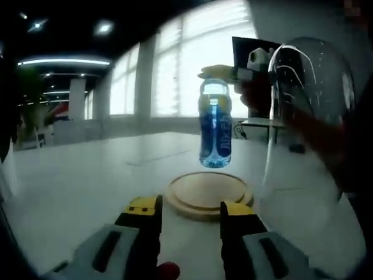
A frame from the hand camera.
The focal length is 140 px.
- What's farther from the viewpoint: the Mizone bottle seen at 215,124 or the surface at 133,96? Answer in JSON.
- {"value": "surface at 133,96"}
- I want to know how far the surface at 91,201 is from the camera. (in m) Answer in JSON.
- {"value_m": 0.192}
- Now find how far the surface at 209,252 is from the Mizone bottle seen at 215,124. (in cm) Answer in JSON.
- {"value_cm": 21.7}
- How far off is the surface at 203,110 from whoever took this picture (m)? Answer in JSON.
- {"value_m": 0.261}
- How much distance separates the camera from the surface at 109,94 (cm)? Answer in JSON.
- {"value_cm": 391.9}
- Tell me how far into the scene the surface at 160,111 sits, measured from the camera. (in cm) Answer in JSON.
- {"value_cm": 224.4}
